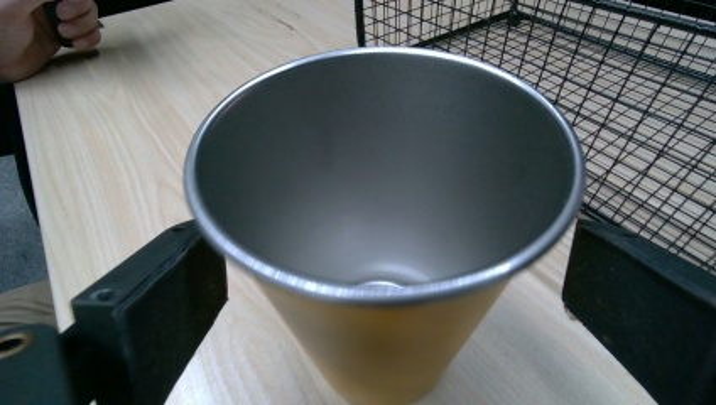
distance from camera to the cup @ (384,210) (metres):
0.145
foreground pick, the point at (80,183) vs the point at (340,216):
point at (340,216)
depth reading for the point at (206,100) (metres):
0.310
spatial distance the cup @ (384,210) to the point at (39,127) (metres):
0.308
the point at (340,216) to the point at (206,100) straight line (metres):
0.225
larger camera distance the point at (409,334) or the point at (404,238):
point at (404,238)
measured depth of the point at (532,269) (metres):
0.186
